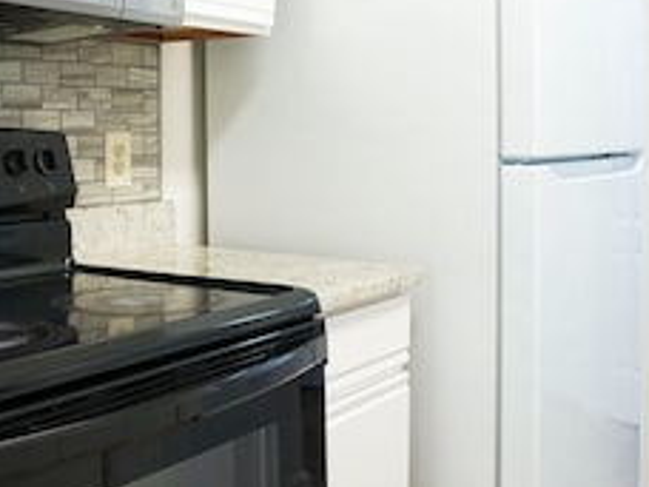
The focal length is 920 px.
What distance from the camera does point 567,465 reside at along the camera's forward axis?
6.57ft

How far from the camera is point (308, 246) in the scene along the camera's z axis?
2081 millimetres

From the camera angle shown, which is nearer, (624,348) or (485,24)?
(485,24)

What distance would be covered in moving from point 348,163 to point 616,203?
2.02 feet

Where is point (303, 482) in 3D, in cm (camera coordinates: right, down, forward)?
(-4, 36, 151)

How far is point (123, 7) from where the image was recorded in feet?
4.66

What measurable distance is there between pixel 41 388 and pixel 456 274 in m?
1.07

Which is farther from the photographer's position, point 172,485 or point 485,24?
point 485,24

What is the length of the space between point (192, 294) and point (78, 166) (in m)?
0.54

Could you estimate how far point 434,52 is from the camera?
6.13 ft

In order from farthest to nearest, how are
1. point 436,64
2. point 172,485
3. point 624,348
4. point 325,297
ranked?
point 624,348 → point 436,64 → point 325,297 → point 172,485

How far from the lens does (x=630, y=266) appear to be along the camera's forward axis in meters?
2.31

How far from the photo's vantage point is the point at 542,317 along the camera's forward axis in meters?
1.87

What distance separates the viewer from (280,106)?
207cm

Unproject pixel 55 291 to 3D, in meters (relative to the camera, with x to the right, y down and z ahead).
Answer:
(-0.45, 0.08, 1.52)

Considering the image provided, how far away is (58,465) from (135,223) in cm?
105

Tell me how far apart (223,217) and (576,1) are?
2.98ft

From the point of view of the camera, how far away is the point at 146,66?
204cm

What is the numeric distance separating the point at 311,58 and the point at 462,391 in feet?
2.47

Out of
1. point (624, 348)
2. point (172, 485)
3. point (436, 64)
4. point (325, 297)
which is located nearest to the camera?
point (172, 485)

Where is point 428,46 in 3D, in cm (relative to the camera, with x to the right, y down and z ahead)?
(20, -40, 187)

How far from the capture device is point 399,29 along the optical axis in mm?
1905

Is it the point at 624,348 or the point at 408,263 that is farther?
the point at 624,348
